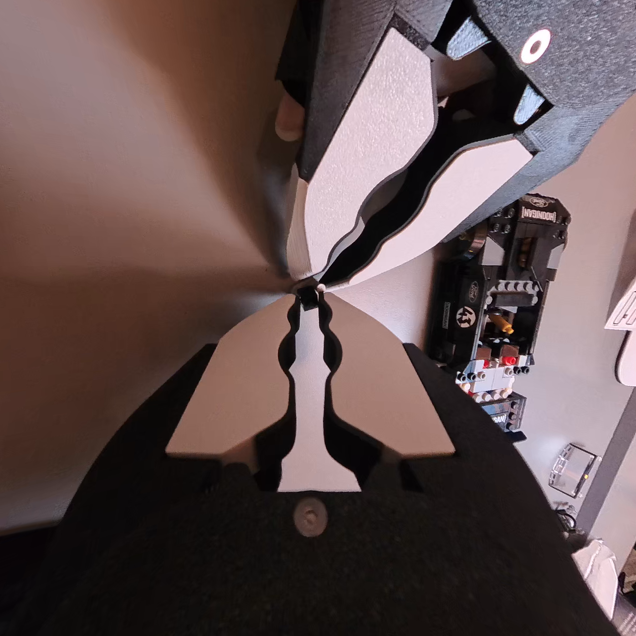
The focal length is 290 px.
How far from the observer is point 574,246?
0.742 ft

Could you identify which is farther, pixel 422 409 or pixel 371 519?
pixel 422 409

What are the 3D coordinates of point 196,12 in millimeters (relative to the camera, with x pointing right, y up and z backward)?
(-48, 121, -112)

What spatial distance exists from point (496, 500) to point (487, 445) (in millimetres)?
12

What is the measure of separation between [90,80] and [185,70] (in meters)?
0.035

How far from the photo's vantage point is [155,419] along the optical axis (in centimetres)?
7.0

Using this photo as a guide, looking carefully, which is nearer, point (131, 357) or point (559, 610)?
point (559, 610)

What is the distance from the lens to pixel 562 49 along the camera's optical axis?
0.070 m

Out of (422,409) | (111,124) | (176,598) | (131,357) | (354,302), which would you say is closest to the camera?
(176,598)

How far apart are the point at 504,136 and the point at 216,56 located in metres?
0.116

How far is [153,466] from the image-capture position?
0.198 ft

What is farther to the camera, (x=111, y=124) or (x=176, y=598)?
(x=111, y=124)

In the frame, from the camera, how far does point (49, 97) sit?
10.2 centimetres

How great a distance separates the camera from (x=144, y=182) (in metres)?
0.118

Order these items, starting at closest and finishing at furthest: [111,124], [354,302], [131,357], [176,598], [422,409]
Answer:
[176,598], [422,409], [111,124], [131,357], [354,302]

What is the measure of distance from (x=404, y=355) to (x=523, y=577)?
0.179 feet

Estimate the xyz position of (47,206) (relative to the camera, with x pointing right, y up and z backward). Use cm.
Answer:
(-10.5, 4.3, -10.8)

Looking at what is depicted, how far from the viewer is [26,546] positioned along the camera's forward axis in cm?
12.7

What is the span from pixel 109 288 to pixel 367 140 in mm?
118

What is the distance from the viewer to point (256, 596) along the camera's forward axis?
4.1 cm

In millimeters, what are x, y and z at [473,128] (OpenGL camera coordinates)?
(49, 60, -92)

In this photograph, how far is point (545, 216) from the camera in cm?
16.5

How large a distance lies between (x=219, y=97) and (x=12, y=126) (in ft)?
0.246
